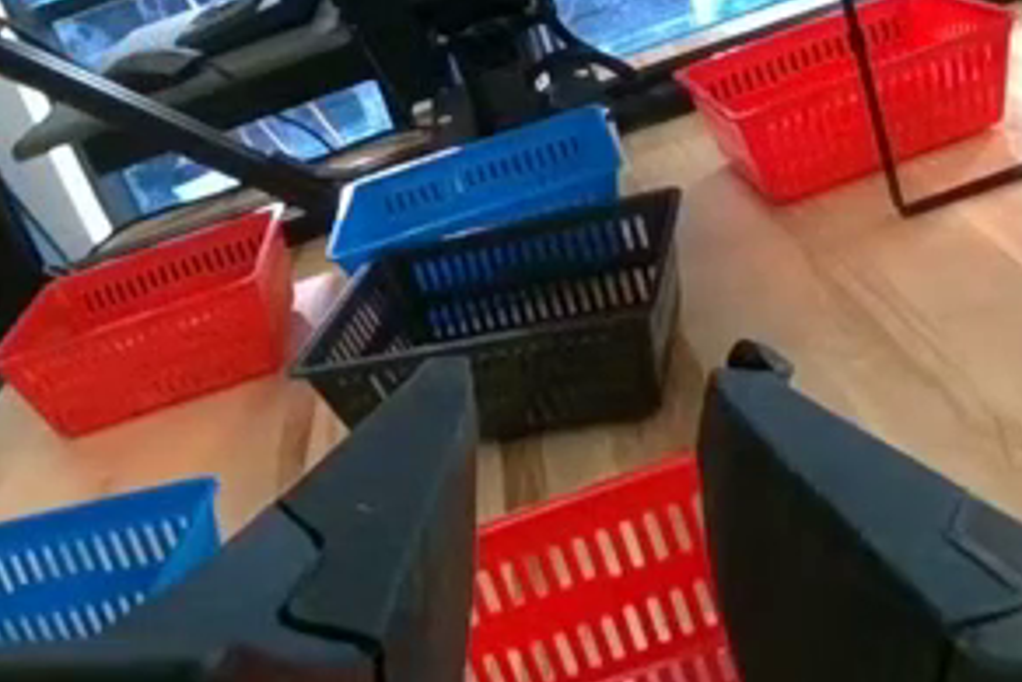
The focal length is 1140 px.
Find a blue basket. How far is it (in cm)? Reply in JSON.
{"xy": [502, 176], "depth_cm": 63.2}
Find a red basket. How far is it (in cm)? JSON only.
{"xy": [152, 330], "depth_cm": 59.1}
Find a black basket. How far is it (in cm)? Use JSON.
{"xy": [593, 257], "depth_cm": 52.4}
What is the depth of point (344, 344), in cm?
50.2
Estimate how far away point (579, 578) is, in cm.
31.7
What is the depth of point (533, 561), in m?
0.316
